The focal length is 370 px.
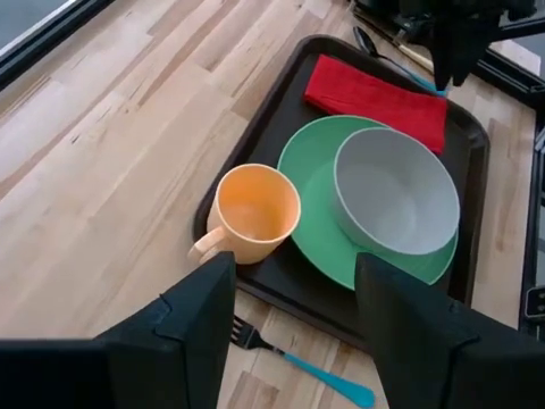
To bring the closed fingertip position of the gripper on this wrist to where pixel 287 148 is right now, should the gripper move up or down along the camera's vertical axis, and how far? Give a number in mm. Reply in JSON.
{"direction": "up", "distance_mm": 91}

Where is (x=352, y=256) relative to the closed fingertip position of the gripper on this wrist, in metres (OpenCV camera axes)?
(0.093, 0.045, 0.356)

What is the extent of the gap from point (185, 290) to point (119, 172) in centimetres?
39.2

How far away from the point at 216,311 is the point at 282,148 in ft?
1.451

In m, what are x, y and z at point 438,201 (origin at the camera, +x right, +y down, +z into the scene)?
(0.215, -0.004, 0.478)

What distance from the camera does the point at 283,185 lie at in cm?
38.7

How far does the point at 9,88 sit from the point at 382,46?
0.594 meters

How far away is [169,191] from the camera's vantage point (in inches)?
17.29

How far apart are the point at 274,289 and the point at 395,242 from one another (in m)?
0.173

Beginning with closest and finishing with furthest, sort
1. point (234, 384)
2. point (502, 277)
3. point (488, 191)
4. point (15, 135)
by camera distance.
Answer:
point (234, 384)
point (15, 135)
point (502, 277)
point (488, 191)

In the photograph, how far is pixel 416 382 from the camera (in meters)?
0.071

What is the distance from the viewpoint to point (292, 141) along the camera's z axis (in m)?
0.474

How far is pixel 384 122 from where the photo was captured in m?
0.577

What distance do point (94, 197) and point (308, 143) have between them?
0.895ft

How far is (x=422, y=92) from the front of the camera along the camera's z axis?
633 millimetres

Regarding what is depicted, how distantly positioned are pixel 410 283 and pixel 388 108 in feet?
1.844

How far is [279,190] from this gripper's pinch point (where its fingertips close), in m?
0.288

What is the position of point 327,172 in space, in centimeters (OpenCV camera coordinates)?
(7.5, -4.4, 50.8)

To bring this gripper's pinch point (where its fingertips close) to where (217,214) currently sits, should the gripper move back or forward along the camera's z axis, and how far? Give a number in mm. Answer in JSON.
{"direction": "forward", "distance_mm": 238}

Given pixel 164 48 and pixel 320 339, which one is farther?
pixel 164 48

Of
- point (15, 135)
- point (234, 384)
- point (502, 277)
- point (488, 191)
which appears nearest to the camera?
point (234, 384)

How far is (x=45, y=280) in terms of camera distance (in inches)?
14.16

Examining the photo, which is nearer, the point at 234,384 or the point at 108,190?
the point at 234,384

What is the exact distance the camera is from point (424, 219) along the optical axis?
486 mm

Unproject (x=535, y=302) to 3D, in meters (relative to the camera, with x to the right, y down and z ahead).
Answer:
(0.354, 0.132, 0.494)

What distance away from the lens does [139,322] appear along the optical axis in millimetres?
65

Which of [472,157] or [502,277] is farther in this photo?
[472,157]
